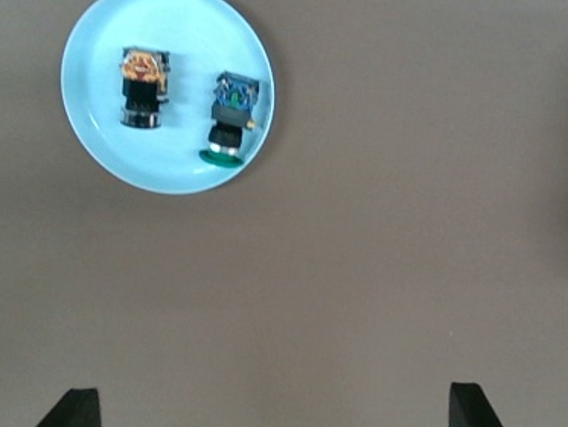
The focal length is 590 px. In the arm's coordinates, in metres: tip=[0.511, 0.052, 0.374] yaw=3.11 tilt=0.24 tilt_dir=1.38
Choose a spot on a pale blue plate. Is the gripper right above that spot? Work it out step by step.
Pale blue plate: pixel (178, 17)
Where the gripper would land: (321, 106)
Error right in the picture ≈ -0.121 m
Error up in the picture ≈ 0.078 m
Picture right, in the arm's axes = (cos(yaw), sin(yaw)) = (cos(3.11), sin(3.11)) = (-1.000, 0.032)
Picture up, in the arm's axes = (-sin(yaw), cos(yaw)) = (-0.032, -1.000)
Move = error right · picture right + error up · picture up = -0.121 · (-1.000, 0.032) + 0.078 · (-0.032, -1.000) = (0.119, -0.082) m
New position = tip + move = (0.511, 0.052) + (0.119, -0.082) = (0.630, -0.030) m
Length of the move = √(0.119² + (-0.082)²) = 0.145 m
Lined up (within 0.02 m)? 0.145 ≥ 0.02, so no
